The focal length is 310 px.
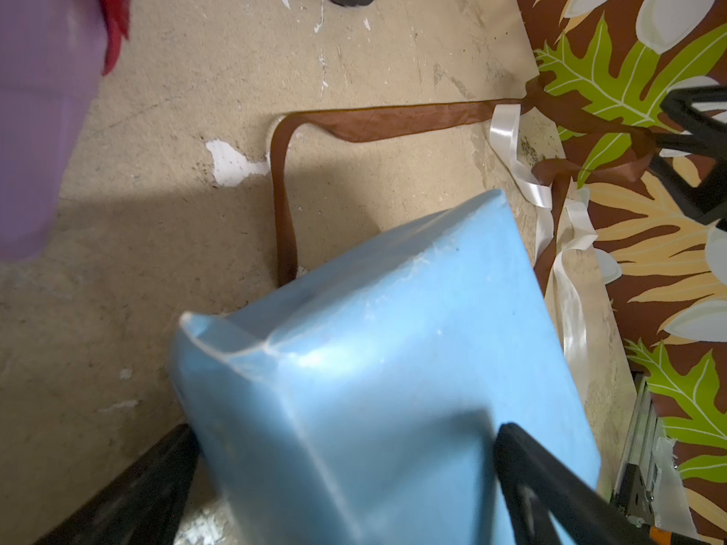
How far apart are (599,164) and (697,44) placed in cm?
16.4

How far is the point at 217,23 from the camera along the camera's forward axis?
14.6cm

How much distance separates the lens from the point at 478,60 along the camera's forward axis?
348 mm

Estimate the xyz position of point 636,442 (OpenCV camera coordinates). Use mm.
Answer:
(384, 225, 451)

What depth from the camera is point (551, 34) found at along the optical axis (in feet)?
1.759

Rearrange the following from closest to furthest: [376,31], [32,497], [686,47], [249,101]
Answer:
[32,497]
[249,101]
[376,31]
[686,47]

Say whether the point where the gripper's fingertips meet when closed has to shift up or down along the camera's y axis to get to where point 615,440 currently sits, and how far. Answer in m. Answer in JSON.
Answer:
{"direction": "down", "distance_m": 0.149}

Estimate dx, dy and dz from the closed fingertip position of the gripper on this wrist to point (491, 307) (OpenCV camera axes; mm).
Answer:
(50, -38, 15)

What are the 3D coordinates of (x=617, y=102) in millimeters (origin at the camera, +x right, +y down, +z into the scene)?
(400, -250, 498)

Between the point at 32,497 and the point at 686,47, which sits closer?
the point at 32,497

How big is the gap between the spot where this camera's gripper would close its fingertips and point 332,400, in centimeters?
3.7

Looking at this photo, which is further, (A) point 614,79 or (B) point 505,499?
(A) point 614,79

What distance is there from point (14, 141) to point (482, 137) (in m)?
0.335

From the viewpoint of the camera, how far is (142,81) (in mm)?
119

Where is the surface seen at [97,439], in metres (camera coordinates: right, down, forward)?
(-0.084, 0.049, 0.092)

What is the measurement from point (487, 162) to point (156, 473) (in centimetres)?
32.9

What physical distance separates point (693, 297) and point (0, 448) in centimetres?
72.8

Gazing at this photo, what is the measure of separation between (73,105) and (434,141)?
230 millimetres

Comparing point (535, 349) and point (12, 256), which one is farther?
point (535, 349)

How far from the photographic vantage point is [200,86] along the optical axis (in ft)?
0.441

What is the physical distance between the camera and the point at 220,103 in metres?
0.139

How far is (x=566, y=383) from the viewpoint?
14.3cm

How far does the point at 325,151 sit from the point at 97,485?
164 mm

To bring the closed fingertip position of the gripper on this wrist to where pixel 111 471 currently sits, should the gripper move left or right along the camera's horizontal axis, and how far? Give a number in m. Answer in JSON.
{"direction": "left", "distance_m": 0.075}

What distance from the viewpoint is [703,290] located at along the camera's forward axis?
0.482m

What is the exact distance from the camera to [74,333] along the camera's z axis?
9.3cm

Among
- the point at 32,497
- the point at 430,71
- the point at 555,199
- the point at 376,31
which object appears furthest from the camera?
the point at 555,199
